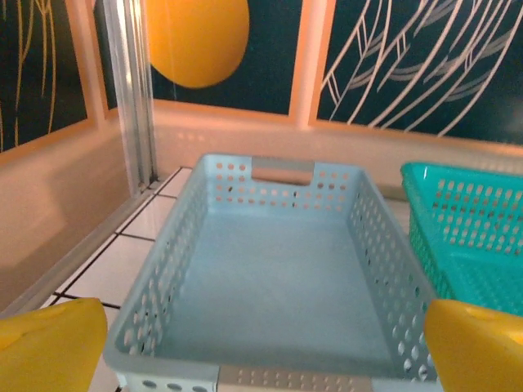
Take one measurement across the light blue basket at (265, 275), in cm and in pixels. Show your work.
Physical size ≈ 20.7 cm
Opposite edges: (140, 273), (422, 273)
Size in pixels = 422 - 140 = 282 px
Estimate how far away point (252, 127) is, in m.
0.503
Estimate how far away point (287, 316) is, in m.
0.297
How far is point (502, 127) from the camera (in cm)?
43.8
